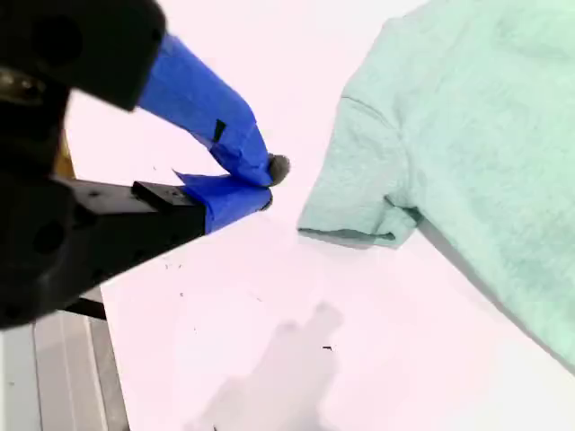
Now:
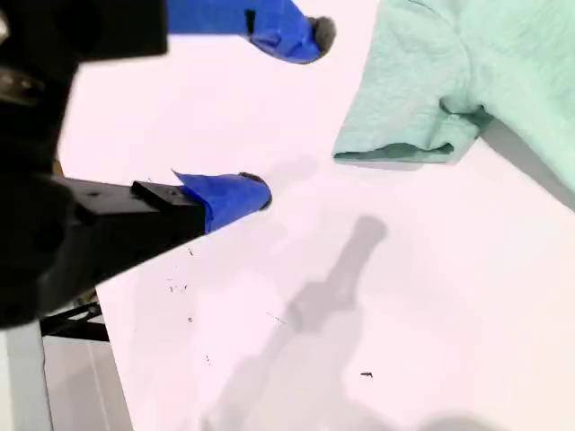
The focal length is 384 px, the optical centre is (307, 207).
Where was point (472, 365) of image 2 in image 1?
[406, 339]
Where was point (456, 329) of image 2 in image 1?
[399, 312]
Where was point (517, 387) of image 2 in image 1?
[435, 357]
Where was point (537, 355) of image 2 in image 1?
[453, 334]
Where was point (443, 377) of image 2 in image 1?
[384, 348]
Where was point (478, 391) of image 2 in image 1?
[408, 358]
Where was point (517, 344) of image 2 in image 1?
[440, 325]
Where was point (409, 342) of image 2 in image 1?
[362, 320]
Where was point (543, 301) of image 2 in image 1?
[463, 294]
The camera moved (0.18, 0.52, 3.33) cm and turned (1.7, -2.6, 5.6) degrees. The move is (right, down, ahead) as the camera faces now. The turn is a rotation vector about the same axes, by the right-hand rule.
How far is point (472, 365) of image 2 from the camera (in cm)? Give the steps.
Match in image 1: (406, 339)
Lens distortion: too large to triangulate
Depth by eye ≈ 12.8 cm
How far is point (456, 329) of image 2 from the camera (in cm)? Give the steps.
Match in image 1: (399, 312)
Lens distortion: too large to triangulate
Depth by eye ≈ 13.4 cm
